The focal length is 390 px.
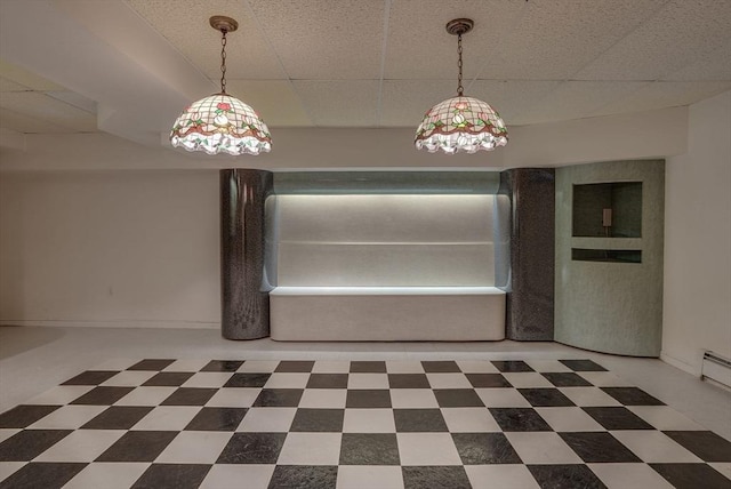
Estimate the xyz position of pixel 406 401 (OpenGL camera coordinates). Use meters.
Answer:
(0.35, -1.35, -3.38)

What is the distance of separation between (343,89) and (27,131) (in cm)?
479

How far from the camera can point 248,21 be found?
258 cm

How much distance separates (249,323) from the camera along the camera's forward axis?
5.25 metres

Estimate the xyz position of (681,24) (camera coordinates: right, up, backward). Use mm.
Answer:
(2075, 1445, -2588)

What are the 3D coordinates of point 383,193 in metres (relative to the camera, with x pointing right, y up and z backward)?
(0.25, 0.72, -5.58)

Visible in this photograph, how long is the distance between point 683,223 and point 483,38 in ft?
10.6

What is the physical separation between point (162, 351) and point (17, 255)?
135 inches

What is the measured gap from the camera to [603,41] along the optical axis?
2.84 meters

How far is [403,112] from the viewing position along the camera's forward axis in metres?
4.49

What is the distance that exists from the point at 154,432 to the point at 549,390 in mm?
3323

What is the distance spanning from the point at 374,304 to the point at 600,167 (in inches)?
127

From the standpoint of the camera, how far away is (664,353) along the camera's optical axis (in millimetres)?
4527

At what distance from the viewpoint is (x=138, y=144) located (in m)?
5.51

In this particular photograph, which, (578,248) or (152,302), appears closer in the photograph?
(578,248)

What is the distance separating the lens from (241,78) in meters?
3.53

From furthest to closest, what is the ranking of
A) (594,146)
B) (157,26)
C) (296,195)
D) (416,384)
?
(296,195) → (594,146) → (416,384) → (157,26)

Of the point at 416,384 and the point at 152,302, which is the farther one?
the point at 152,302

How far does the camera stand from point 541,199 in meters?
5.17

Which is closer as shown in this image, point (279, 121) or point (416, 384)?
point (416, 384)

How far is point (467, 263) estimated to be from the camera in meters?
5.80

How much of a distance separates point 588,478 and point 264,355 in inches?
135

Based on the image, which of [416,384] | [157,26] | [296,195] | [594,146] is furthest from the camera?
[296,195]
